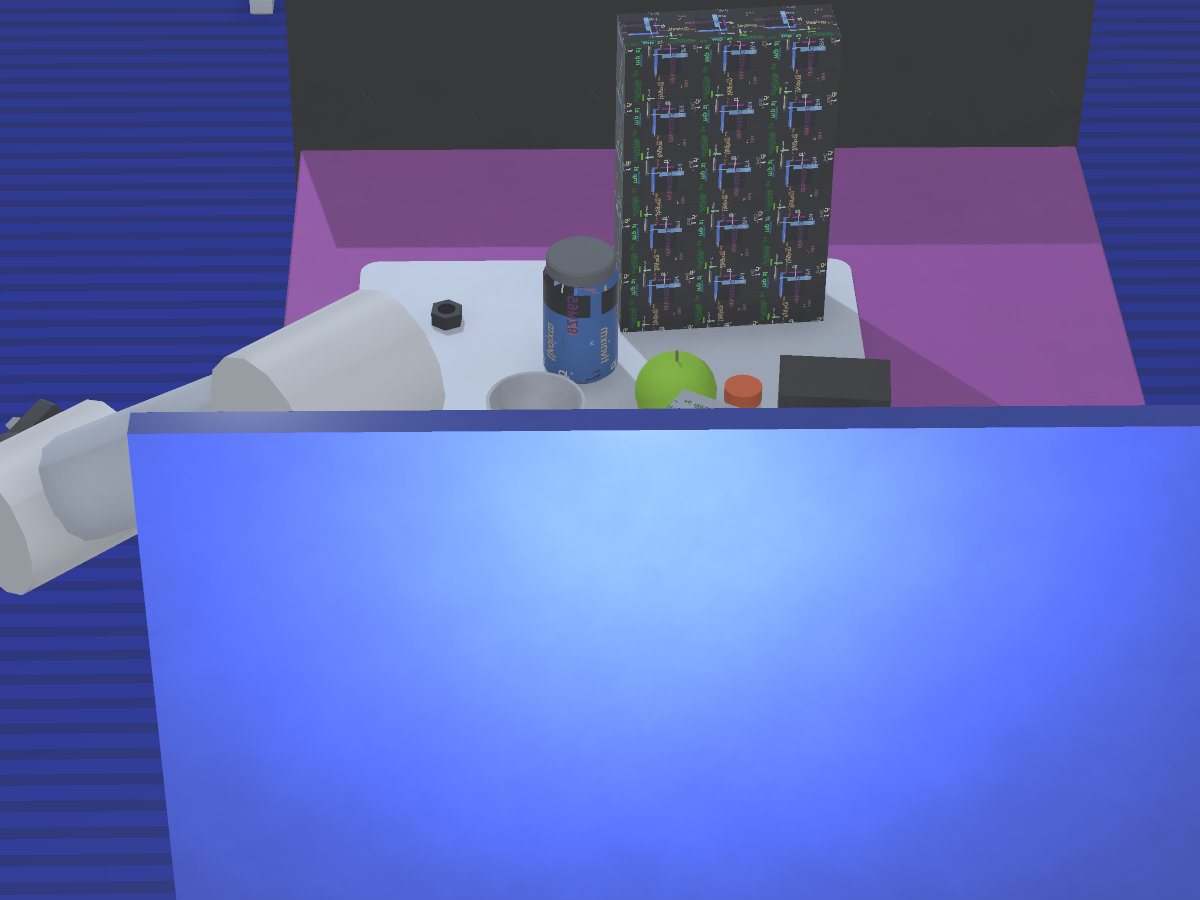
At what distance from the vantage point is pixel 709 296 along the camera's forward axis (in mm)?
2719

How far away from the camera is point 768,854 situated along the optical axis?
1944 millimetres

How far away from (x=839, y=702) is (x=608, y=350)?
2.742 feet

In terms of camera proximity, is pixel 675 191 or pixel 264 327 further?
pixel 264 327

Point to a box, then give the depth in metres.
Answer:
[724,165], 2.637 metres

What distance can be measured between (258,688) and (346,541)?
4.98 inches

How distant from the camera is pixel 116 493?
2072mm

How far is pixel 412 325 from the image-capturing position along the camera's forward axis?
1.953 meters

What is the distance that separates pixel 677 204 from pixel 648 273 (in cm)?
7.4

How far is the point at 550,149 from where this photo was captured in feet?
9.762

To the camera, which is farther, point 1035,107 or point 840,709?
point 1035,107

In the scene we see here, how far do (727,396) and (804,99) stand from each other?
1.019 feet

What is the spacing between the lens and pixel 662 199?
265.1 centimetres

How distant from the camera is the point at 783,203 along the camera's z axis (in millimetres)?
2667

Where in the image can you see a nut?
[446, 315]

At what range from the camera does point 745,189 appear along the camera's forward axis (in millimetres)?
2654

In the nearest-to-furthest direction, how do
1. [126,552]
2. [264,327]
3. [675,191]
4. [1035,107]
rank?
[675,191]
[1035,107]
[126,552]
[264,327]

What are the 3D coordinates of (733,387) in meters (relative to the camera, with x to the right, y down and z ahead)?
(0.105, -0.049, 2.442)

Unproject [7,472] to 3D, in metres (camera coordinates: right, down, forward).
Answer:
(-0.405, 0.015, 2.118)
